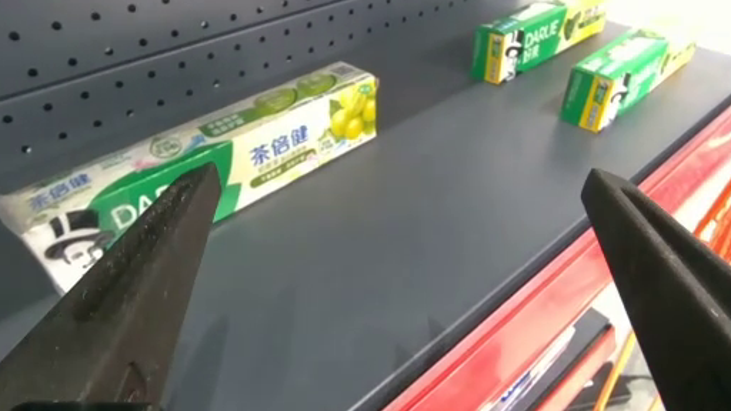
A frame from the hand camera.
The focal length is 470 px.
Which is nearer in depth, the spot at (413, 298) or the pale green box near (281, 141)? spot at (413, 298)
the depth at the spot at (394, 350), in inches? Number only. 8.9
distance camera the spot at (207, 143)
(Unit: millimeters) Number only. 267
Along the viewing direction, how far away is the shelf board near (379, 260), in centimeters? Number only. 27.0
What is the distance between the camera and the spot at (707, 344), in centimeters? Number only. 7.9
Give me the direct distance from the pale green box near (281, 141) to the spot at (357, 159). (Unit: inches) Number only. 2.5
